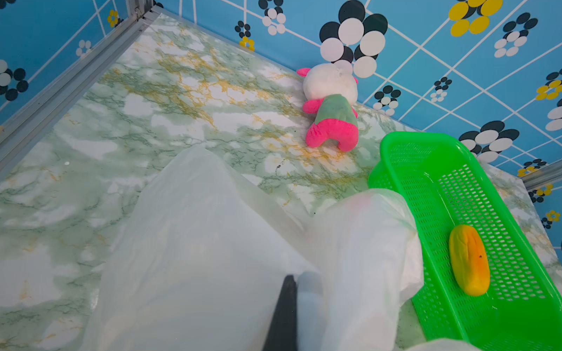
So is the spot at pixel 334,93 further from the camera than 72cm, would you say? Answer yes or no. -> no
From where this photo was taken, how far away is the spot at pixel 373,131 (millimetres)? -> 558mm
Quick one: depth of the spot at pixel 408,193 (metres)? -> 0.502m
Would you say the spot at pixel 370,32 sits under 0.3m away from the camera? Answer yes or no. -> no
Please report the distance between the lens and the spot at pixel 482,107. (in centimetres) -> 56.4cm
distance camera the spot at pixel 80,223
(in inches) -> 11.9in
